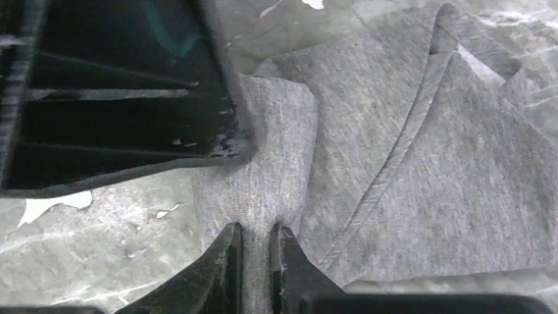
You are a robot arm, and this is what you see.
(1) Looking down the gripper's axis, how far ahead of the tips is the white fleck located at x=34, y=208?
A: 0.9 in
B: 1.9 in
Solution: A
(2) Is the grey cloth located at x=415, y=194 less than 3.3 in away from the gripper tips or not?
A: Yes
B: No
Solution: A
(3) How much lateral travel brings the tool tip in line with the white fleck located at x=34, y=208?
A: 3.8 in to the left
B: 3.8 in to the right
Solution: A
